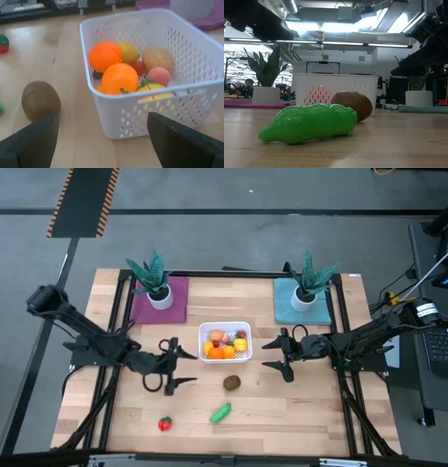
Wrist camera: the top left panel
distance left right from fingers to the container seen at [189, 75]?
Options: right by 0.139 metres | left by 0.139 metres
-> right by 0.139 metres
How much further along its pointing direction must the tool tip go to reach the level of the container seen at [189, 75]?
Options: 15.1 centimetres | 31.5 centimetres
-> 15.1 centimetres
